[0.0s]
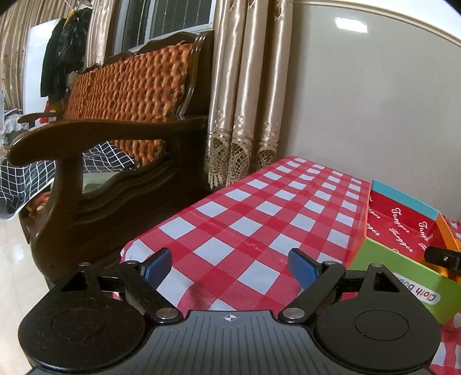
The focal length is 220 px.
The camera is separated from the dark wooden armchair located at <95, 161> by 655 millimetres.
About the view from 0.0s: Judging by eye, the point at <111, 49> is 1208 millimetres from the camera.
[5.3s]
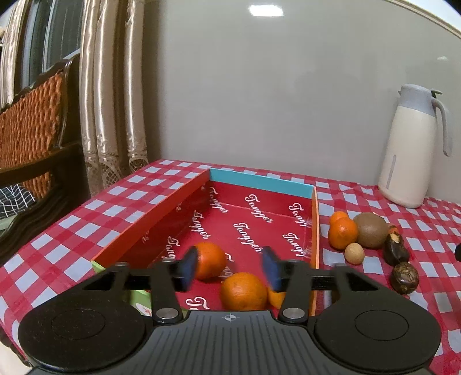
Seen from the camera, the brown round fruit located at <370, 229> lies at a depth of 238 millimetres.
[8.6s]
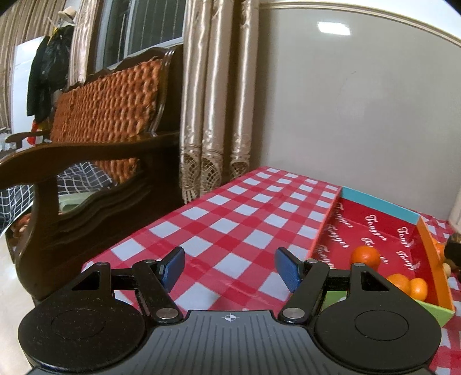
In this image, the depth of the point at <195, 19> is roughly 482 millimetres.
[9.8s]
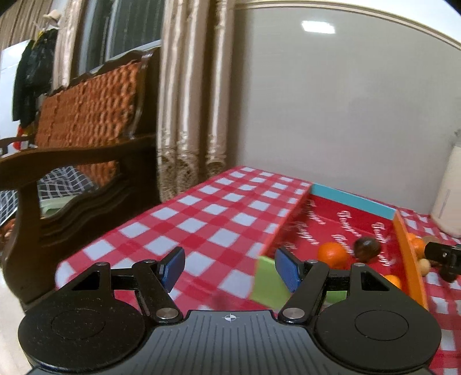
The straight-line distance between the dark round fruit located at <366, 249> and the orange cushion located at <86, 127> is 1033 millimetres.
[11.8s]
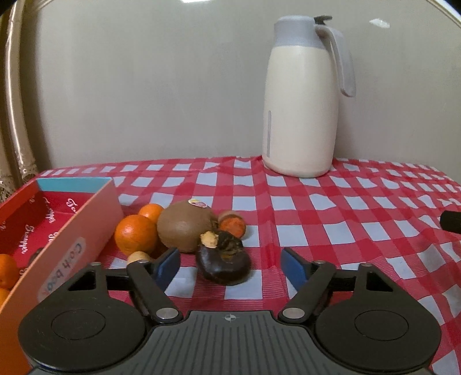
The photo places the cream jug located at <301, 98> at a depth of 274 millimetres.
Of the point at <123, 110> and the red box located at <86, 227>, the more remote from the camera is the point at <123, 110>.
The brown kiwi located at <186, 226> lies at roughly 184 millimetres from the camera.
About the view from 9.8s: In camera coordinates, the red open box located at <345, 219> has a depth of 339 millimetres.
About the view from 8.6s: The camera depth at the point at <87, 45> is 1073 millimetres.
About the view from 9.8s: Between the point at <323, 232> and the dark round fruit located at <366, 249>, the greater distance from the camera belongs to the point at <323, 232>.
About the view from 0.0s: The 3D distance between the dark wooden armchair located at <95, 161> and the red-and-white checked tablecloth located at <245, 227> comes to 656 millimetres.
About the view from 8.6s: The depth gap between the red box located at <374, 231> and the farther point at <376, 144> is 156 millimetres.
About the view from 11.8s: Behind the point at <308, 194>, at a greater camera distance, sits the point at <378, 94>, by 70 millimetres.
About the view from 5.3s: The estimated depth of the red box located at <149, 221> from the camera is 214 millimetres.
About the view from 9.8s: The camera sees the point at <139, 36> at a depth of 1005 millimetres.
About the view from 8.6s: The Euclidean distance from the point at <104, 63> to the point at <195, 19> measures 1333 millimetres.
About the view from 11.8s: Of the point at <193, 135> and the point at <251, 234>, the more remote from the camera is the point at <193, 135>.
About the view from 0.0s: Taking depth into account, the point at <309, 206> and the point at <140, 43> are 1677 millimetres apart.
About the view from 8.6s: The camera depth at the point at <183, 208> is 349 millimetres.
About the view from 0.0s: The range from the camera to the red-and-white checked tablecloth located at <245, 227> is 266 millimetres.
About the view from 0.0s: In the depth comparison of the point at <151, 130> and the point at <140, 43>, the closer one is the point at <151, 130>.
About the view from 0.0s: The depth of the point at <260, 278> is 193 millimetres.
